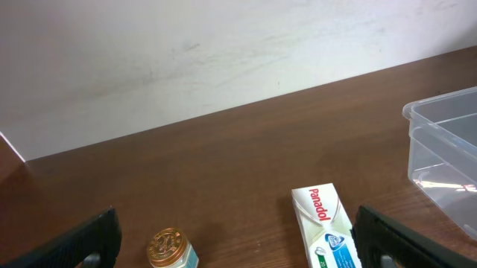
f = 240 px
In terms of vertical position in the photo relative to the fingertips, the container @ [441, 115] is further up.
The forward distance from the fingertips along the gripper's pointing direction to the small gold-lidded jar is 86 mm.
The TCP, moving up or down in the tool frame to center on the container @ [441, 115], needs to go 30 mm down.
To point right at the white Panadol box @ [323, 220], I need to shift 88 mm to the right and 118 mm down.
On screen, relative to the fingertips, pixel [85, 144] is higher.
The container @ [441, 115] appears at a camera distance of 277 mm.
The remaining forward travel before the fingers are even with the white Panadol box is 115 mm.
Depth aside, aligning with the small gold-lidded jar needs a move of 64 mm to the left and 131 mm down.
